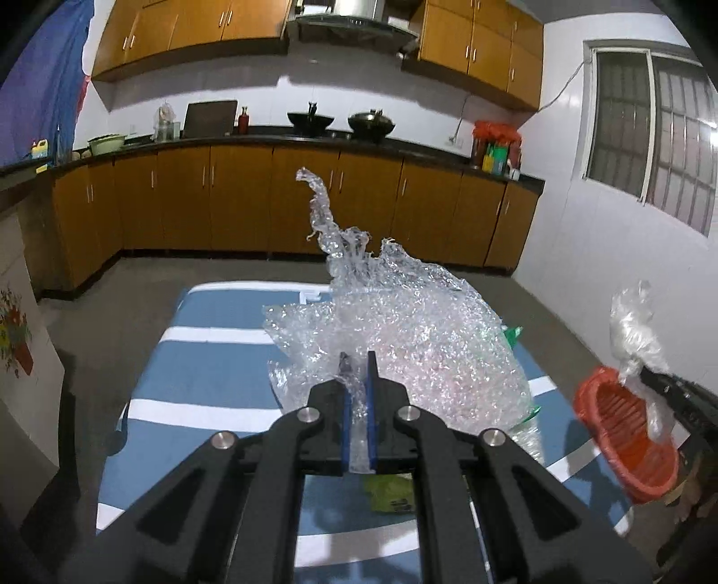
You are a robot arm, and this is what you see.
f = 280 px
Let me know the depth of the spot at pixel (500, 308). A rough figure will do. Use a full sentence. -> From the lens, the spot at pixel (500, 308) is about 1.5 m away.
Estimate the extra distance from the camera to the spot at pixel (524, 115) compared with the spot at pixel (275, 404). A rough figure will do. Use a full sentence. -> The range offset of the spot at pixel (524, 115) beyond the spot at pixel (275, 404) is 1.4 m.
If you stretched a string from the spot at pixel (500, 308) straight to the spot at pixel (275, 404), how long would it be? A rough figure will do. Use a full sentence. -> A string stretched from the spot at pixel (500, 308) to the spot at pixel (275, 404) would measure 1.6 m.
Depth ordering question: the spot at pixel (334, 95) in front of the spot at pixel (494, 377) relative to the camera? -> no
